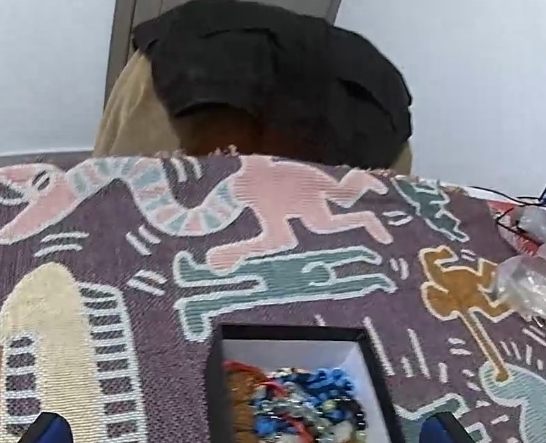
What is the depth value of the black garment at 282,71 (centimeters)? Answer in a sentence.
The distance from the camera to the black garment at 282,71 is 65.9 centimeters.
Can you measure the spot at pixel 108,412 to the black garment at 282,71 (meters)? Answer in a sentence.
Between the spot at pixel 108,412 and the black garment at 282,71, the distance is 0.567 meters.
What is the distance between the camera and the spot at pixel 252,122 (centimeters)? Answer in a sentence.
In camera coordinates, the spot at pixel 252,122 has a depth of 69.9 centimeters.
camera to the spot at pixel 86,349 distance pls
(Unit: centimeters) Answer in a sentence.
Relative to the camera, the spot at pixel 86,349 sits at a depth of 27.0 centimeters.
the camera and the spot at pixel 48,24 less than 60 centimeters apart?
No
